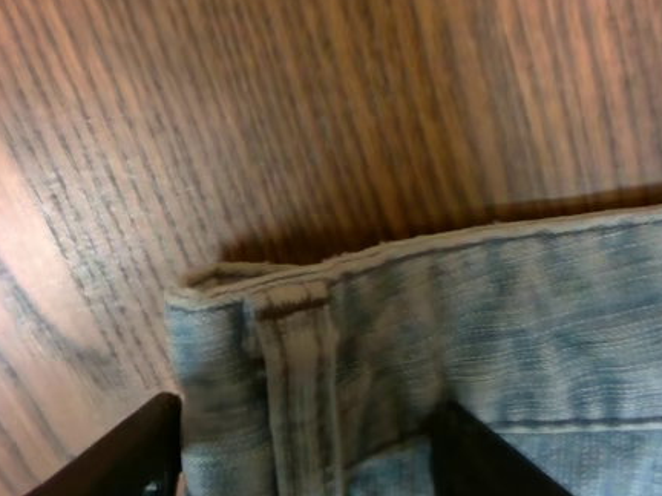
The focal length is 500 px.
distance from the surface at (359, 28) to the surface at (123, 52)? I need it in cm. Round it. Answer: Approx. 4 cm
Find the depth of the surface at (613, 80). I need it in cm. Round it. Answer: Approx. 9 cm
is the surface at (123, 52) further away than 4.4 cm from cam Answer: Yes
